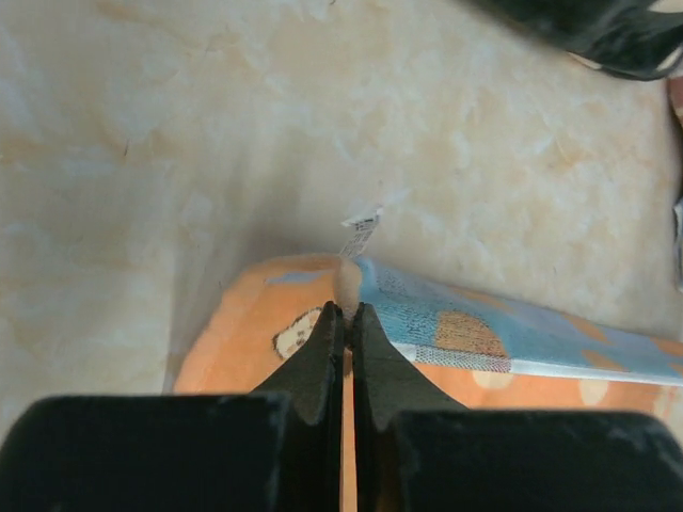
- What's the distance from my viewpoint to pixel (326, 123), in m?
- 0.254 metres
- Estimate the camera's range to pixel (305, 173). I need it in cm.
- 24.9 centimetres
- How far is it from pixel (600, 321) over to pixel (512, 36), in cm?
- 25.0 centimetres
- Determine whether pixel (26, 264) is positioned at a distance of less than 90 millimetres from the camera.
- Nope
